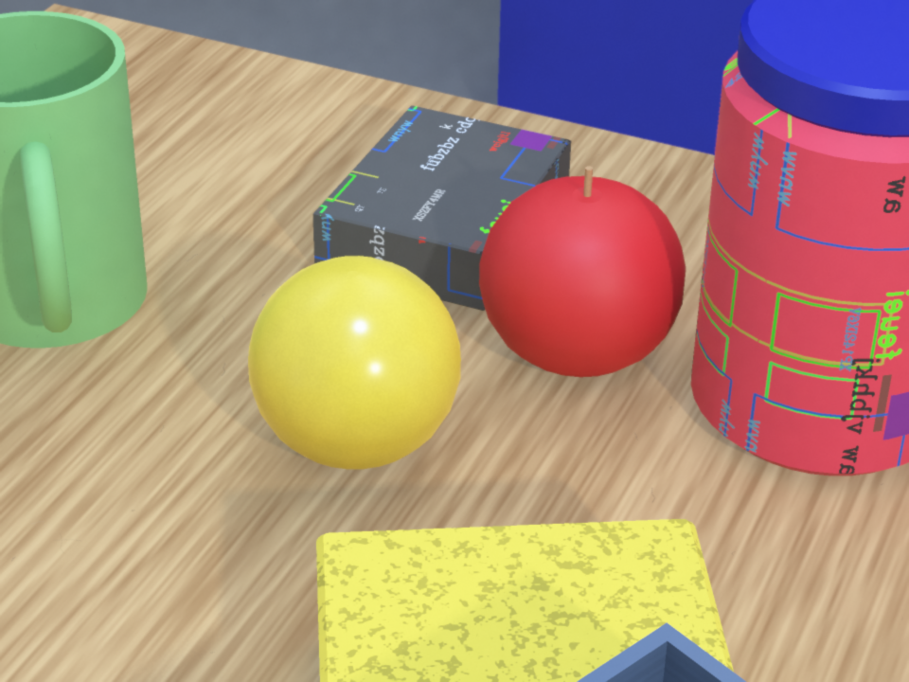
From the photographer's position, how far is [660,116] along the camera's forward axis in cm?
236.3

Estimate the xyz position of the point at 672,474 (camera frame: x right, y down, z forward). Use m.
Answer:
(0.070, 0.042, 0.616)

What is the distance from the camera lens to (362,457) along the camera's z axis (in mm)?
589

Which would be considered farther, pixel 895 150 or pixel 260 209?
pixel 260 209

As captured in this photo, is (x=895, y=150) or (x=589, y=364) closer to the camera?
(x=895, y=150)

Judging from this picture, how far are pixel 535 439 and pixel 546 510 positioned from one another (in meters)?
0.035

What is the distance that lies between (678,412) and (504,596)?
5.94 inches

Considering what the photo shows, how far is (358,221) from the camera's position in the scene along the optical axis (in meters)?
0.688

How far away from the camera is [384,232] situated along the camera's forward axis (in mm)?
685

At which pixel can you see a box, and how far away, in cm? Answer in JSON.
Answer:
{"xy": [436, 196], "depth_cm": 70.3}

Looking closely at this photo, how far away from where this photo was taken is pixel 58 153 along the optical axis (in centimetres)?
62.5

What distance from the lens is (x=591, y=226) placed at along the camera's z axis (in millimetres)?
620

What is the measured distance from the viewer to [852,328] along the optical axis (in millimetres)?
575

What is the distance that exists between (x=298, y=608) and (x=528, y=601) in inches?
3.35

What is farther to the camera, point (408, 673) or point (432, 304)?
point (432, 304)

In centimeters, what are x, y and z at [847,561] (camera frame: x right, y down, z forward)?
(11.9, 6.7, 58.3)

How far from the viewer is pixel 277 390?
1.909 ft

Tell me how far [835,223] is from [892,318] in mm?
38
